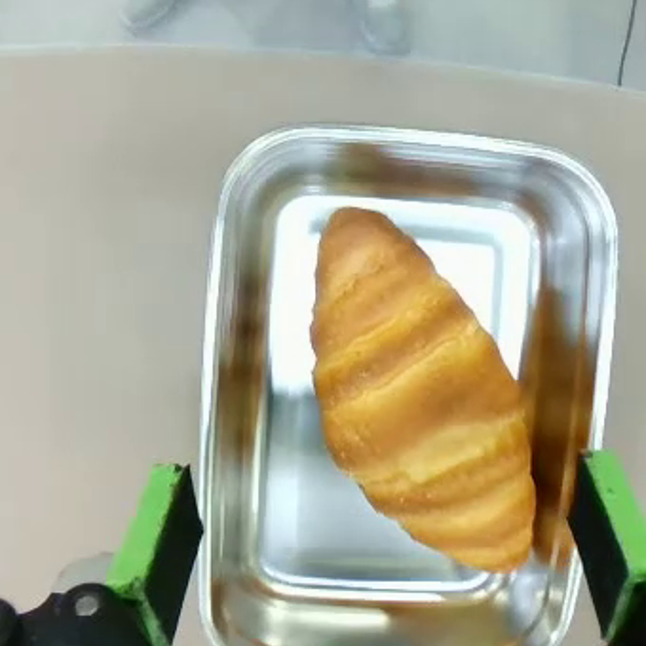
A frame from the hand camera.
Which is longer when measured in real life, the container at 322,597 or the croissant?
container
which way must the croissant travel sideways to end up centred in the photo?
left
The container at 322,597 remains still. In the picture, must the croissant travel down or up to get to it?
down
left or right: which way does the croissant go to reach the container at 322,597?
left
